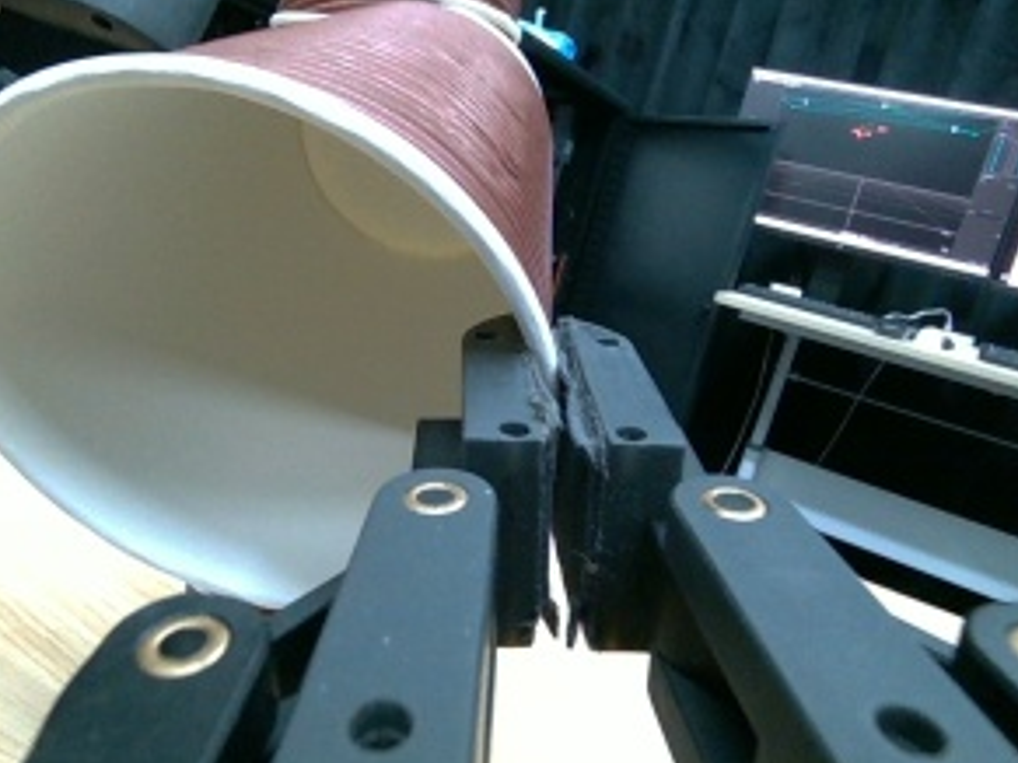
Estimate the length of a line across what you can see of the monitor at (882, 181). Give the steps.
Actual size ≈ 34.8 cm
Edges: (871, 251), (897, 92)
Size in pixels = sqrt((897 - 871)^2 + (251 - 92)^2) = 161 px
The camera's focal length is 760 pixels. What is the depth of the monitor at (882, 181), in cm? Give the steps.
Depth = focal length * actual size / size in pixels = 760 * 34.8 / 161 = 164.3 cm
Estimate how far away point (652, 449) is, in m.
0.074
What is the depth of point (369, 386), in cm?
15.1
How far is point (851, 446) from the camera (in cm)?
179.1
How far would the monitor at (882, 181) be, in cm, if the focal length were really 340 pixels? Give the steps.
Depth = focal length * actual size / size in pixels = 340 * 34.8 / 161 = 73.5 cm
